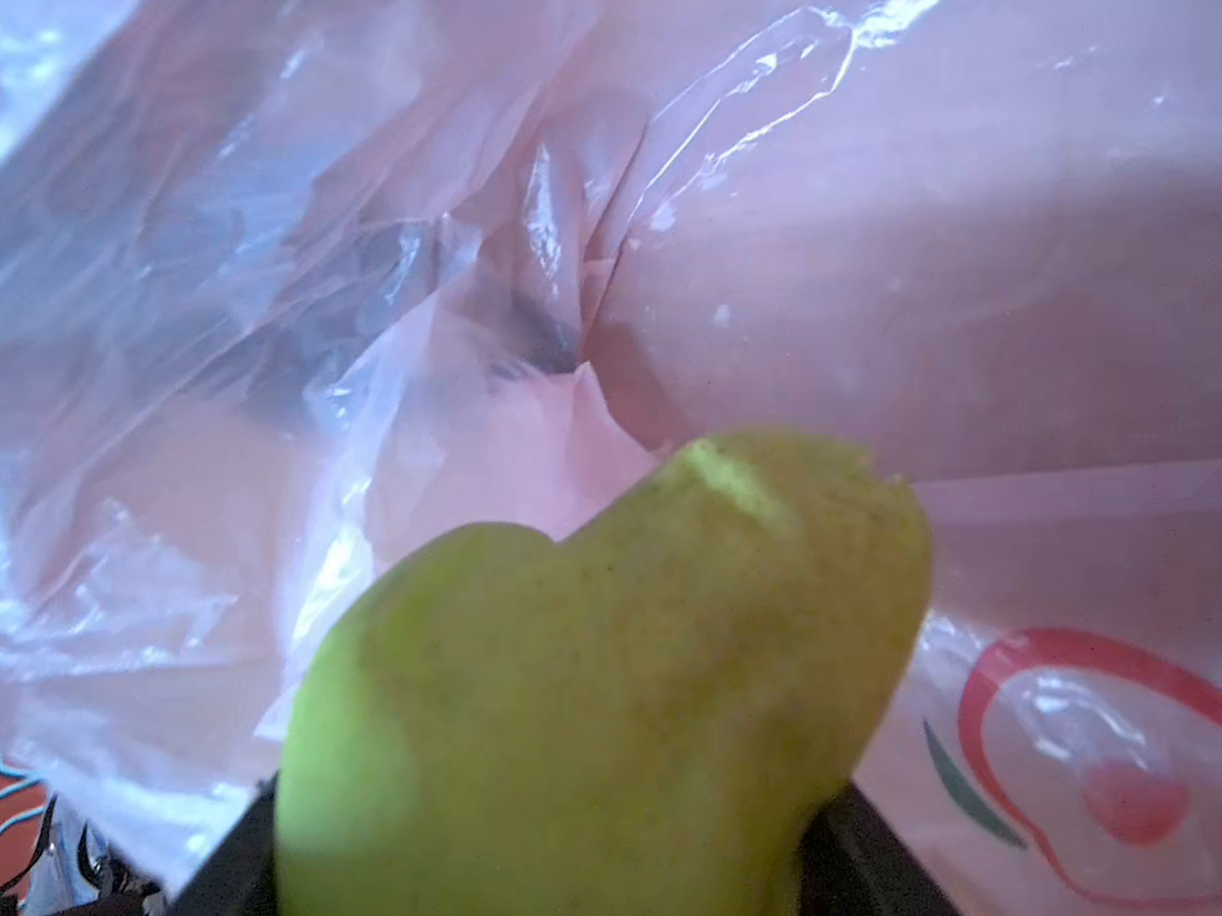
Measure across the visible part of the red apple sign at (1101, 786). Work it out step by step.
Real size ≈ 4.5 cm
Edge pixels: (1048, 863), (1185, 669)
Size in pixels = sqrt((1185 - 1048)^2 + (863 - 669)^2) = 237 px
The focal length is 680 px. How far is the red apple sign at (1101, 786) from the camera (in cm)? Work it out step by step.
Depth = focal length * real size / size in pixels = 680 * 4.5 / 237 = 12.9 cm
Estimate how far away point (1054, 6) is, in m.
0.152
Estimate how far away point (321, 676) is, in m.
0.072
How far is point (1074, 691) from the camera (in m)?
0.136
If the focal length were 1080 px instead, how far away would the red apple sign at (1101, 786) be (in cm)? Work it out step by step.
Depth = focal length * real size / size in pixels = 1080 * 4.5 / 237 = 20.5 cm
